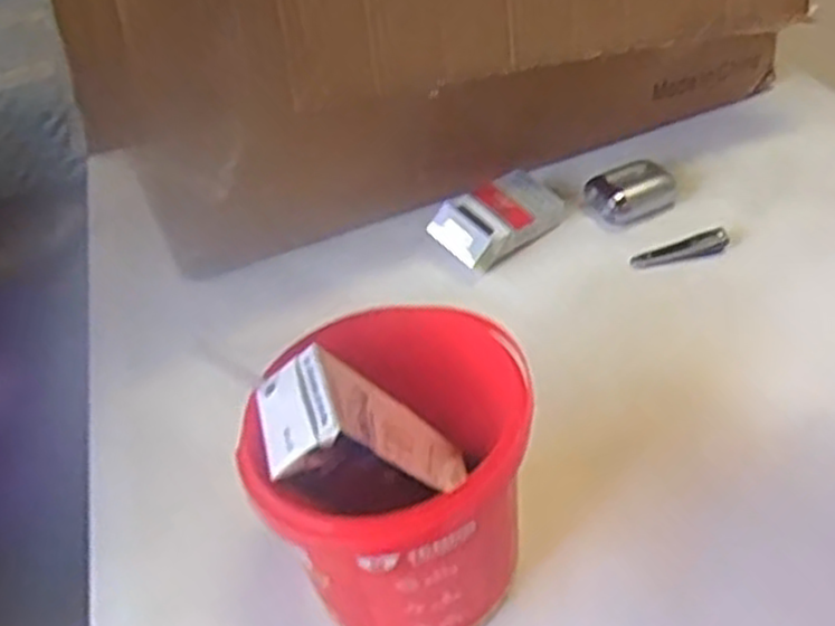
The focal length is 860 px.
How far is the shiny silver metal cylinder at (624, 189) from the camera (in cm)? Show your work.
Edge pixels: (585, 207), (671, 174)
Actual span ≈ 7.6 cm
Span in pixels = √((671 − 585)² + (207 − 174)²) = 92 px
Distance from the camera = focal length × actual span / span in pixels = 860 × 7.6 / 92 = 71.0 cm
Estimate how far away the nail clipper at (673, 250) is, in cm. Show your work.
Edge pixels: (631, 266), (729, 235)
Actual span ≈ 7.9 cm
Span in pixels = √((729 − 631)² + (266 − 235)²) = 103 px
Distance from the camera = focal length × actual span / span in pixels = 860 × 7.9 / 103 = 66.0 cm
